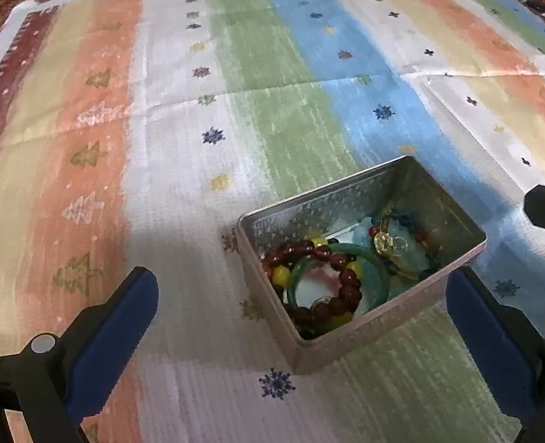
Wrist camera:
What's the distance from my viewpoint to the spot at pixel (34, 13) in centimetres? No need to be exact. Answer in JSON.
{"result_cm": 52}
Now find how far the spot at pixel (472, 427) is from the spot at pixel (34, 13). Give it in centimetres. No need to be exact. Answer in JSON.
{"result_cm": 90}
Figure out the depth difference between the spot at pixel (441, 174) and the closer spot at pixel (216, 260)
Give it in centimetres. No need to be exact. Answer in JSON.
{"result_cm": 5}
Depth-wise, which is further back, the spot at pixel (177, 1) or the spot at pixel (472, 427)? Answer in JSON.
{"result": "spot at pixel (177, 1)"}
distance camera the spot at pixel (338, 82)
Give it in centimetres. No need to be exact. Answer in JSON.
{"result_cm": 40}
